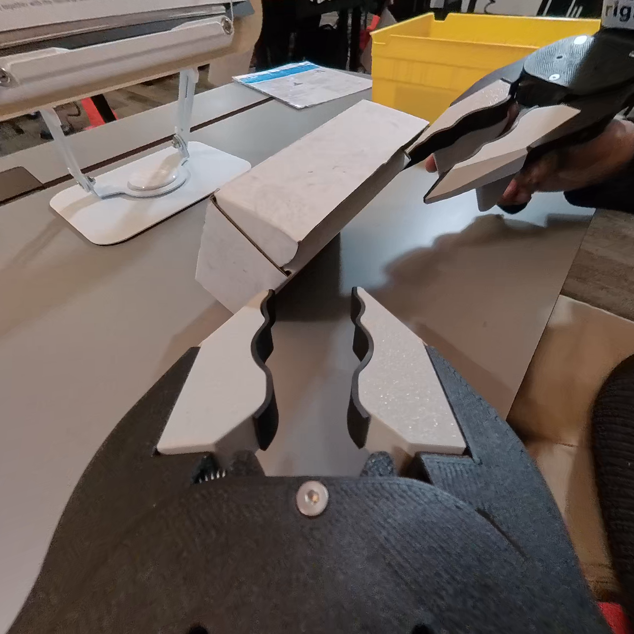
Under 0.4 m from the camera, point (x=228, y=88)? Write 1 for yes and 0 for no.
0
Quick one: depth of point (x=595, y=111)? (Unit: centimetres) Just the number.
16.7
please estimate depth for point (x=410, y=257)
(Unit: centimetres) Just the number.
26.1
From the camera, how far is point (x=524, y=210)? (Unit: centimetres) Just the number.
30.1
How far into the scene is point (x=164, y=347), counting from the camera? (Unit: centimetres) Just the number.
21.1
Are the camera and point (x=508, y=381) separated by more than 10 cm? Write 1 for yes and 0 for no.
1
